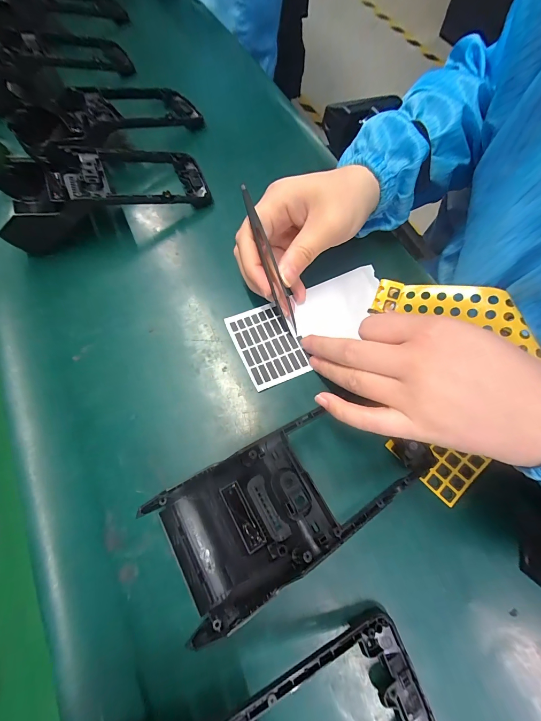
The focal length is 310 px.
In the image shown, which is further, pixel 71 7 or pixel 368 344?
pixel 71 7

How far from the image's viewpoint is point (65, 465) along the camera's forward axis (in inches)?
8.46

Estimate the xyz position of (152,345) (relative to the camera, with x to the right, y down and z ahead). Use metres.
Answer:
(-0.098, -0.013, 0.253)

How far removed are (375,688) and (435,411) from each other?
16.3 centimetres

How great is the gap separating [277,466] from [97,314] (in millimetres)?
203

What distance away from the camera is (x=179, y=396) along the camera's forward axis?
0.778ft

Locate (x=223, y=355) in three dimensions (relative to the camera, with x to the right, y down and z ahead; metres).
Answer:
(-0.038, -0.004, 0.248)

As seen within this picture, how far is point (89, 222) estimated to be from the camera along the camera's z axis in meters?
0.277

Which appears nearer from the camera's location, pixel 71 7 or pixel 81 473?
pixel 81 473

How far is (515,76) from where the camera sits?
0.198 metres

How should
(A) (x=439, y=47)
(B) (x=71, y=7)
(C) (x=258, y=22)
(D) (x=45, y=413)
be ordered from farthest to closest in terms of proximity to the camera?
(A) (x=439, y=47)
(C) (x=258, y=22)
(B) (x=71, y=7)
(D) (x=45, y=413)

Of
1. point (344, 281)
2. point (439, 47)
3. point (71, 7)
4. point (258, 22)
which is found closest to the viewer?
point (344, 281)

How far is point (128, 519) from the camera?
206mm

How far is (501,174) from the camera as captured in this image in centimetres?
20.8

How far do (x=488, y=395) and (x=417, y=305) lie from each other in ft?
0.287

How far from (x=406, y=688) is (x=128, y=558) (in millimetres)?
177

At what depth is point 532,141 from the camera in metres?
0.185

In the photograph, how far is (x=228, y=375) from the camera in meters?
0.242

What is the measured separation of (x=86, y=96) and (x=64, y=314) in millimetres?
238

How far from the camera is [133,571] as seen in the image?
0.194 metres

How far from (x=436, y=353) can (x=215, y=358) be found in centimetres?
15.8

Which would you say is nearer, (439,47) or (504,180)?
(504,180)

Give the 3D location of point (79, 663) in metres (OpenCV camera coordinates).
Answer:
(-0.110, 0.174, 0.176)
